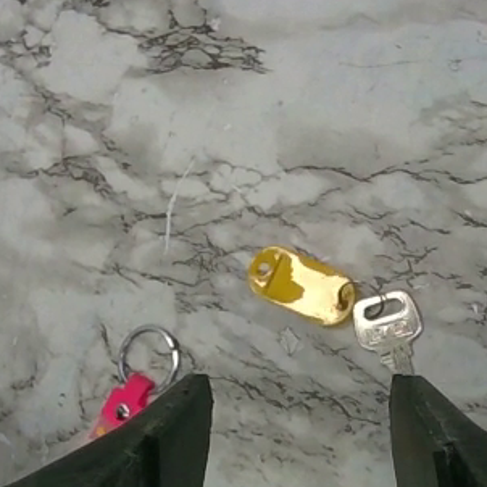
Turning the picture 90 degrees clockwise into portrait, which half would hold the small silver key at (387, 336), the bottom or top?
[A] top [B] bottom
B
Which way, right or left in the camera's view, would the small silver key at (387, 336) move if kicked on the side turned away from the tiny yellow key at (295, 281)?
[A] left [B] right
A
